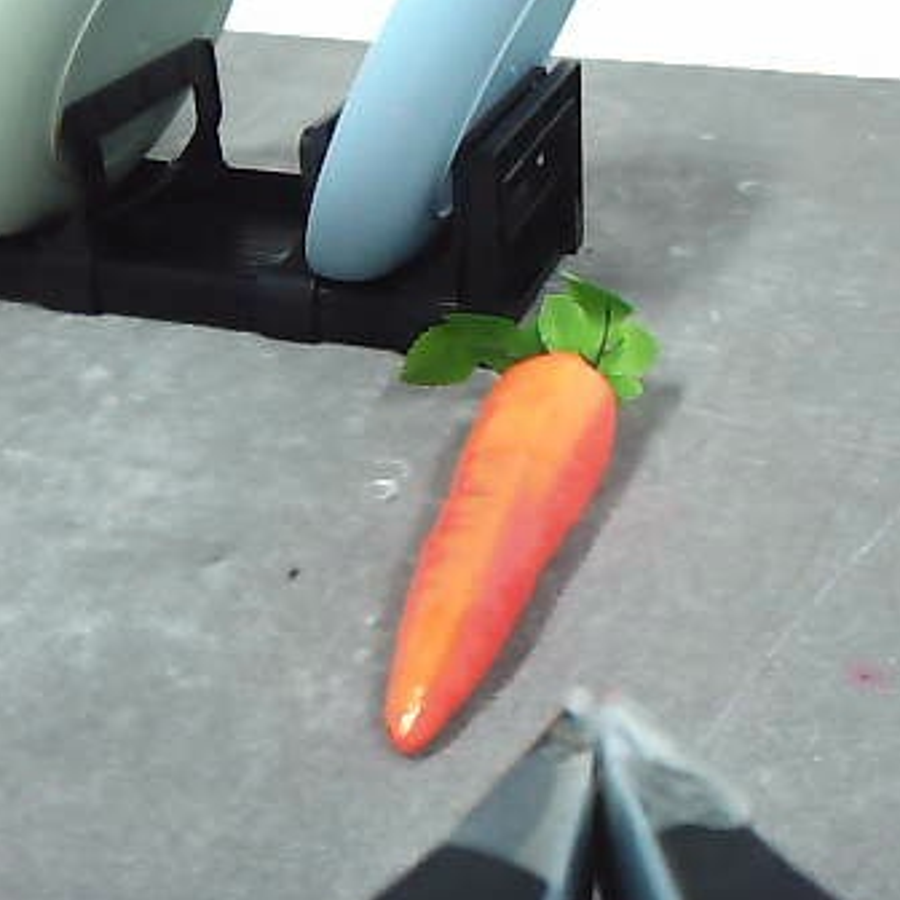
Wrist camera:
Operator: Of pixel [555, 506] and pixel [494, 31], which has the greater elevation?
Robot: pixel [494, 31]
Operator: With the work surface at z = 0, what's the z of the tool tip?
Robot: 0.12 metres
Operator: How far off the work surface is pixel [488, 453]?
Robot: 0.03 metres
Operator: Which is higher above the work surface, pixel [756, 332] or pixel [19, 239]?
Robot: pixel [19, 239]
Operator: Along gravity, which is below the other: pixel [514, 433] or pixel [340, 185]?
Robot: pixel [514, 433]
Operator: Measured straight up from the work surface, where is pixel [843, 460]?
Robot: 0.00 metres
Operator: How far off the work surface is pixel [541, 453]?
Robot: 0.03 metres
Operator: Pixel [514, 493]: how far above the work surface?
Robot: 0.03 metres
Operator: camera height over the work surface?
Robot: 0.21 metres
